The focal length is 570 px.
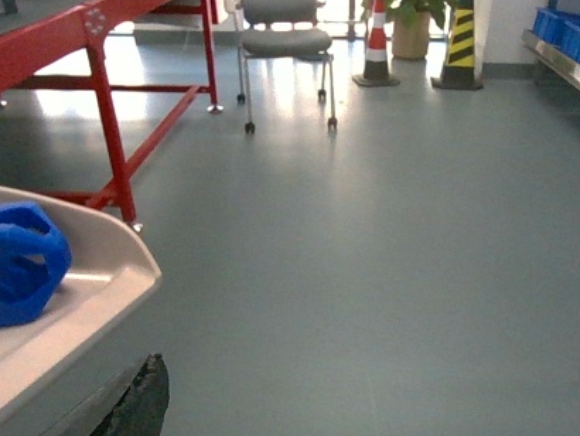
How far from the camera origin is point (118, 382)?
3.60 inches

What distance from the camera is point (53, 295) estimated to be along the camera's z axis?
0.938 ft

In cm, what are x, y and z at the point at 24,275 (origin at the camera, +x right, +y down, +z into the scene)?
(-12.2, 2.7, 27.3)

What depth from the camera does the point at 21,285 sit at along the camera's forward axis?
0.890 feet

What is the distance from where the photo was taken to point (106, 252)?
0.297m

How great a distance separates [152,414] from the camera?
92 millimetres

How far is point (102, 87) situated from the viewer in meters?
1.967

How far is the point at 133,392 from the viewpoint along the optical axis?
8.7cm

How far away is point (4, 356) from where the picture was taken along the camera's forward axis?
24.9cm

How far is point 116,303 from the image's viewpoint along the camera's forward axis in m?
0.274
